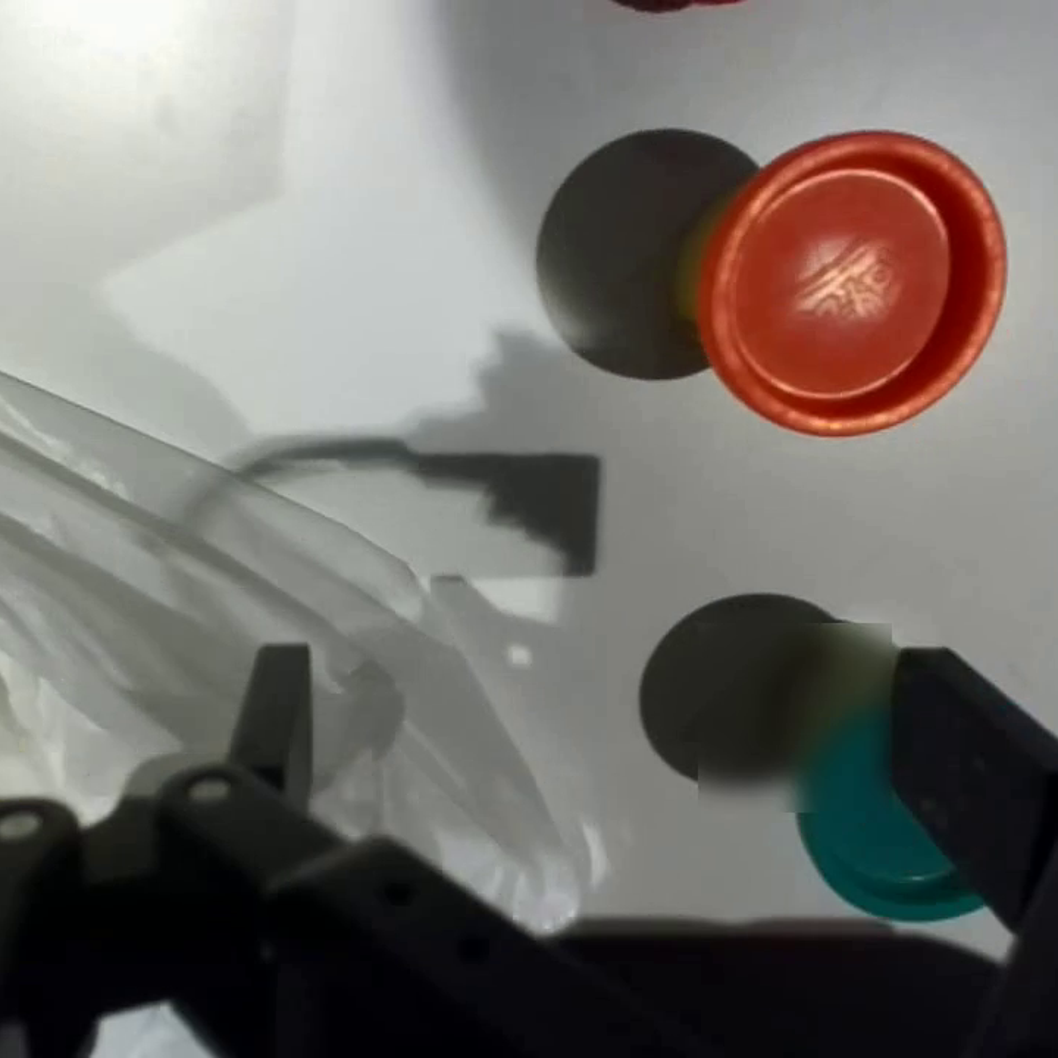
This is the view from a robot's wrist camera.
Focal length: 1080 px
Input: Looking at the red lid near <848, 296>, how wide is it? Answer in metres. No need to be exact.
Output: 0.05 metres.
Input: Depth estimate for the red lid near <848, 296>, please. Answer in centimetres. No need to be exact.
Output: 19 centimetres.
